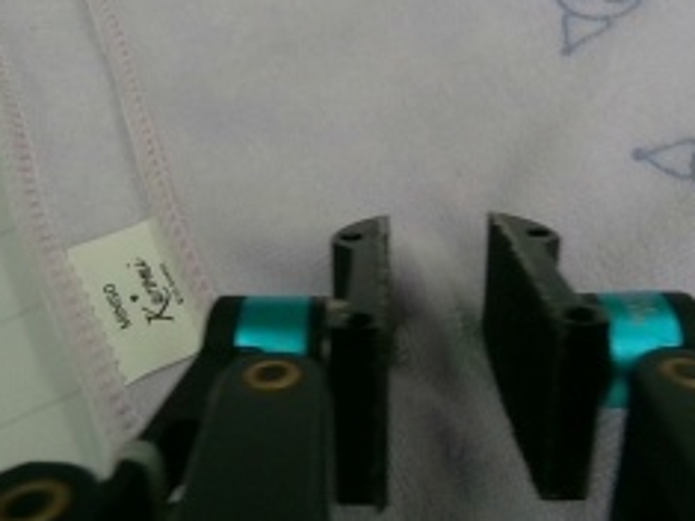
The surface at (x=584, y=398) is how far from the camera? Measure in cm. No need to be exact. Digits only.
8

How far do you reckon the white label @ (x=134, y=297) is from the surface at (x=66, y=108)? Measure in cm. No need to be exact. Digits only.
5

